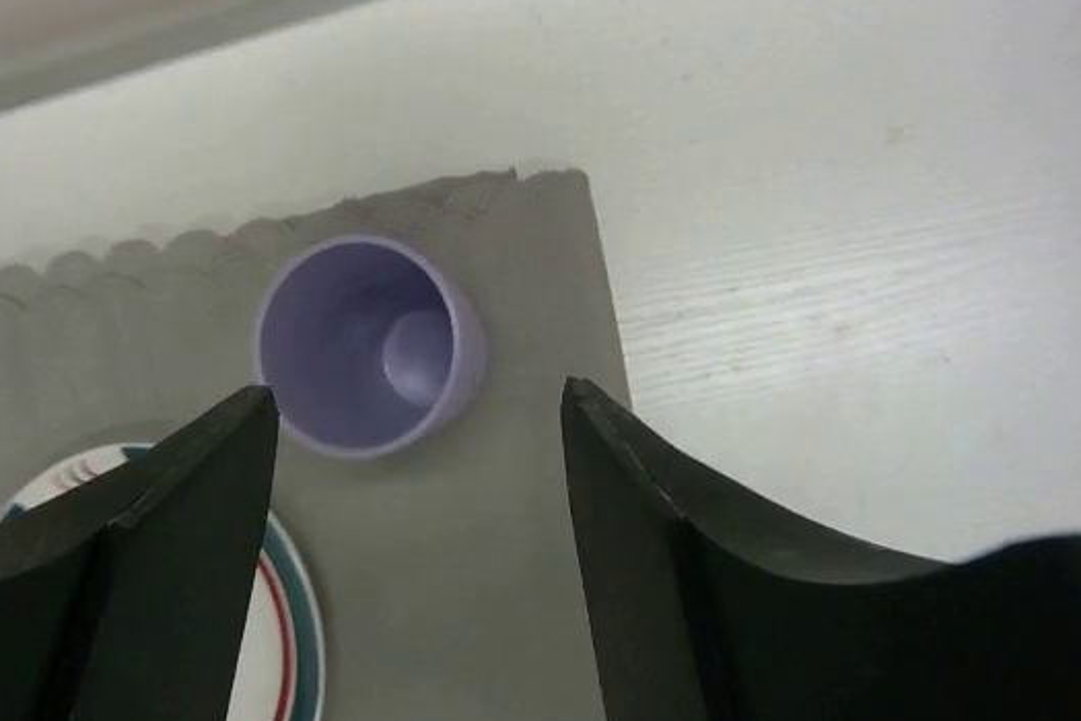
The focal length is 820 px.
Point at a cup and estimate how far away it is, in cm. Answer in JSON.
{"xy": [367, 347], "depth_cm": 37.8}
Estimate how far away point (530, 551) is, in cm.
35.9
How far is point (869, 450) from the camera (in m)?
0.34
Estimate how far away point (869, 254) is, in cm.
35.4
